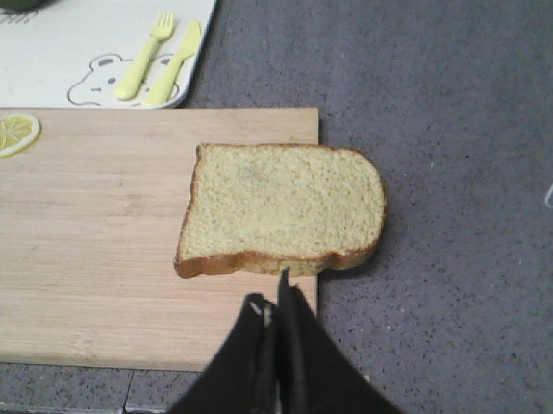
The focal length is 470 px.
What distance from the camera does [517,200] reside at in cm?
36.9

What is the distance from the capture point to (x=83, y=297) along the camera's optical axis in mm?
315

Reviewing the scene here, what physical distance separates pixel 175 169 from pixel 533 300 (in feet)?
0.905

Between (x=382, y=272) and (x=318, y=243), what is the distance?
0.055 m

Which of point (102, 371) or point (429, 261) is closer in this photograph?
point (102, 371)

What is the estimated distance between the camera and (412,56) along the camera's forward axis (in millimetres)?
498

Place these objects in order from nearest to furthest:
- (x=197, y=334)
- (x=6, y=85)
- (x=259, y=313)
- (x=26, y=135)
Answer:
(x=259, y=313) → (x=197, y=334) → (x=26, y=135) → (x=6, y=85)

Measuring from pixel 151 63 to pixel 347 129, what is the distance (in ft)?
0.741

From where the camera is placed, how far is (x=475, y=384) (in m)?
0.284

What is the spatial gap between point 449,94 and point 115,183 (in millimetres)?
315

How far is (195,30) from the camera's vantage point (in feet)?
1.755

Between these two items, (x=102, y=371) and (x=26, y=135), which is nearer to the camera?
(x=102, y=371)

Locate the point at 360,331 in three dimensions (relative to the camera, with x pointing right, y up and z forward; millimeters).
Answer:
(54, -80, 308)

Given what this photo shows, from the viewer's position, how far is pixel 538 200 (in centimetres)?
36.8

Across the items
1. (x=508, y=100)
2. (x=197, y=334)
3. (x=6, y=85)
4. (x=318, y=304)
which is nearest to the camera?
(x=197, y=334)

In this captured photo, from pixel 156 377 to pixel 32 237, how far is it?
14.4cm

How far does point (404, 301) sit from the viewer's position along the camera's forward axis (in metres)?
0.320

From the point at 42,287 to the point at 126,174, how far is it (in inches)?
4.31

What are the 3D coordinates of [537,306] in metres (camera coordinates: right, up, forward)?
(0.168, -0.064, 0.313)

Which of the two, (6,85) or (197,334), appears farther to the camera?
(6,85)

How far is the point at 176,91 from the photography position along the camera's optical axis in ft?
1.526

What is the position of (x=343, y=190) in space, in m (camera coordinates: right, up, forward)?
(0.048, 0.012, 0.341)

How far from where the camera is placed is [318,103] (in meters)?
0.455
